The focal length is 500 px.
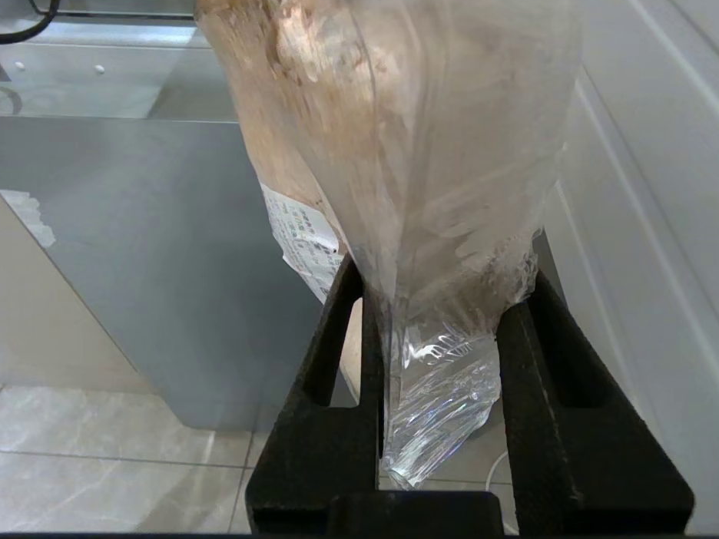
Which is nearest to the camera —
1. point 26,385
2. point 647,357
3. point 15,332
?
point 647,357

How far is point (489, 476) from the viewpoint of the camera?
0.951 meters

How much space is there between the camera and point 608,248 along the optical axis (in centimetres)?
25.3

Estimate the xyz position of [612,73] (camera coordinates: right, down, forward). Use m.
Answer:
(0.134, -0.104, 0.253)

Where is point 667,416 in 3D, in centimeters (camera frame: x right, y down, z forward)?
(13.0, 6.2, 19.9)

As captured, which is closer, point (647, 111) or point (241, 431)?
point (647, 111)

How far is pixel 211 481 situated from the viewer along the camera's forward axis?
104.0cm

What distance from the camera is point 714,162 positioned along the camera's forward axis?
0.175 metres

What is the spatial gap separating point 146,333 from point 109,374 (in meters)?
0.384

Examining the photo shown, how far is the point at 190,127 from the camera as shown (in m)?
0.516

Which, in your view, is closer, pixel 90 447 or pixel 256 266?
pixel 256 266

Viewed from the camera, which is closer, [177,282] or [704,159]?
[704,159]

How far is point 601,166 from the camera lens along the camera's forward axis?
0.858 ft

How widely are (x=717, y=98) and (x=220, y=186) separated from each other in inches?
19.27

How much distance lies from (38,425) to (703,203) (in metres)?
1.318

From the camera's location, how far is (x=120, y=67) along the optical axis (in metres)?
0.544

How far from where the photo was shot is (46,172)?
577mm

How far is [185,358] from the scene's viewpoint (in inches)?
34.33

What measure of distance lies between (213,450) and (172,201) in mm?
683

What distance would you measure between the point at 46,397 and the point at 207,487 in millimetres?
454

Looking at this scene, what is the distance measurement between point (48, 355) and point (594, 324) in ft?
3.695

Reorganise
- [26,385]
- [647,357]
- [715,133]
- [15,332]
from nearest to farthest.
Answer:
[715,133], [647,357], [15,332], [26,385]

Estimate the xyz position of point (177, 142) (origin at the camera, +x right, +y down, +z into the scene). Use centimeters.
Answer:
(-18.8, -13.2, 53.0)
